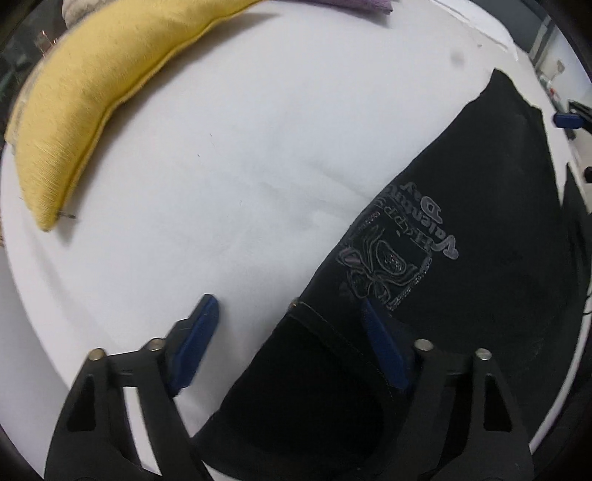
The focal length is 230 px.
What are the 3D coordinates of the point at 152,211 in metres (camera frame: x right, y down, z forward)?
(-0.137, -0.026, 0.198)

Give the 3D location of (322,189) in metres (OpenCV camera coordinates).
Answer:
(0.029, -0.043, 0.204)

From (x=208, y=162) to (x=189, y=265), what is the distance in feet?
0.334

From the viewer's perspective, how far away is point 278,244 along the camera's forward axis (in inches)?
7.58

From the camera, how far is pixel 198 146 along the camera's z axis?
0.213m

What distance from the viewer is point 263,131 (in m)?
0.216

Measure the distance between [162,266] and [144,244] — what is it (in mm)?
33

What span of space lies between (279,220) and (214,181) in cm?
7.4

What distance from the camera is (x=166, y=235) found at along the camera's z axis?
193 mm

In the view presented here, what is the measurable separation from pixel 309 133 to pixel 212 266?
16.0 centimetres

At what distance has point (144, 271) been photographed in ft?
0.607

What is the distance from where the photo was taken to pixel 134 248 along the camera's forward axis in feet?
0.622

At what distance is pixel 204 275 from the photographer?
0.185 meters

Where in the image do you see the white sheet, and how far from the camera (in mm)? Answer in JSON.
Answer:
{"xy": [222, 185], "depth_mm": 204}

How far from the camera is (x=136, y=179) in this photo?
0.206 meters
